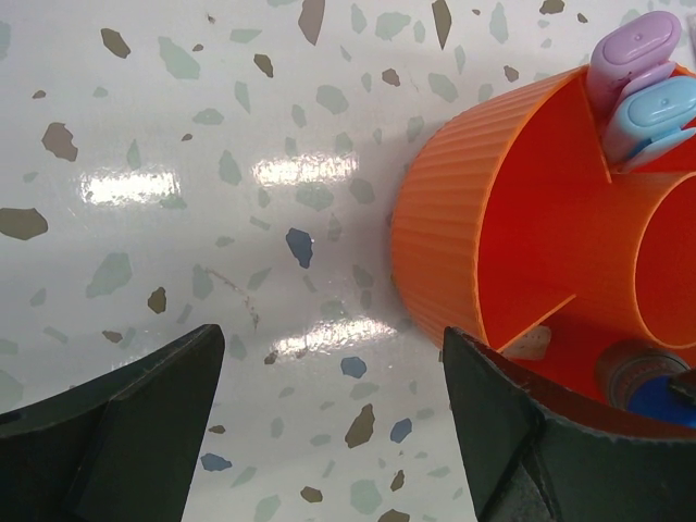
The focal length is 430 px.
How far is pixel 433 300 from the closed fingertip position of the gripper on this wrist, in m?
0.048

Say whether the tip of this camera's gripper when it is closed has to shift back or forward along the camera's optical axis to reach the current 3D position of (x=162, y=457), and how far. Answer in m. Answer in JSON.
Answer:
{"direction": "back", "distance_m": 0.049}

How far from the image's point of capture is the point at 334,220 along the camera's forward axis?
224 mm

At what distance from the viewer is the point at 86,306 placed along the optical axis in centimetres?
19.1

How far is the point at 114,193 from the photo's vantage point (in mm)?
191

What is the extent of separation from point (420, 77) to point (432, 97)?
12 mm

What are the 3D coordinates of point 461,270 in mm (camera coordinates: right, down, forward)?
(37, 2, 147)

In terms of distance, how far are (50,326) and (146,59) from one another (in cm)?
12.8

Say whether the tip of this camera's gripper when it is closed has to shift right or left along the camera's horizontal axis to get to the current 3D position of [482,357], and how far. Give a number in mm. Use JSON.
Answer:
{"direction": "right", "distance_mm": 41}

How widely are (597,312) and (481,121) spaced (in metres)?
0.085

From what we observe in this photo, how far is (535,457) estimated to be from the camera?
7.6cm

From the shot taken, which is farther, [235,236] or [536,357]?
[536,357]

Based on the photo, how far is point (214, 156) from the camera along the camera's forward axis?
8.00 inches

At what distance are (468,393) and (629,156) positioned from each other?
99 millimetres

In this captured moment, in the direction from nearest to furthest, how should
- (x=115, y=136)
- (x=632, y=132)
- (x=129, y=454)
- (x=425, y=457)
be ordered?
(x=129, y=454), (x=632, y=132), (x=115, y=136), (x=425, y=457)

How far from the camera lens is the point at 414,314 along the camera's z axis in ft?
0.687

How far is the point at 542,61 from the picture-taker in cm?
25.7

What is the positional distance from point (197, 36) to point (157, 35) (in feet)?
0.057

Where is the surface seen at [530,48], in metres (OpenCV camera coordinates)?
(0.106, -0.131, 0.254)

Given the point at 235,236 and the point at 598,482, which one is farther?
the point at 235,236

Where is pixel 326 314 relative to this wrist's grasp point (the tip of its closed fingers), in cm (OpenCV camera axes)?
(-0.7, 0.3, 8.0)

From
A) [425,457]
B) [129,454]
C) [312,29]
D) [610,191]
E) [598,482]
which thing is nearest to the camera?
[598,482]

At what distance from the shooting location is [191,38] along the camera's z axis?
0.195 metres

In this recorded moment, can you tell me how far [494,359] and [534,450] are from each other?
0.034 meters

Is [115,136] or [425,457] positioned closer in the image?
[115,136]

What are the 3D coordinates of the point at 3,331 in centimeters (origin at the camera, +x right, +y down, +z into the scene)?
(-15.3, 2.9, 18.2)

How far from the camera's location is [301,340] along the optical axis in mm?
225
